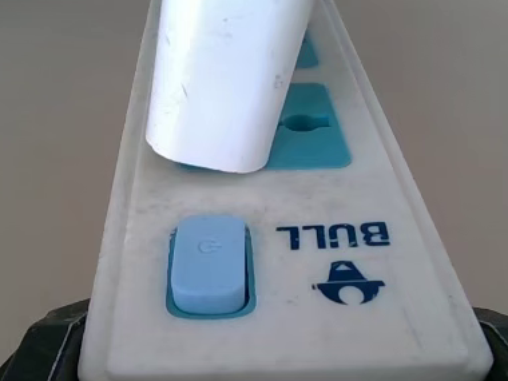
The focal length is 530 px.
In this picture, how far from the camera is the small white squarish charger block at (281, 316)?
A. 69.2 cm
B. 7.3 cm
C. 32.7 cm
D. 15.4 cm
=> B. 7.3 cm
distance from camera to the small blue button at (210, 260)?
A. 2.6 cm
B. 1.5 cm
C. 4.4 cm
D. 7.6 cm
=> D. 7.6 cm
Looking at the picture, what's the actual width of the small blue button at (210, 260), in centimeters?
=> 1.0 cm
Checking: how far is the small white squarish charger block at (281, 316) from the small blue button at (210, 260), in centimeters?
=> 1.3 cm
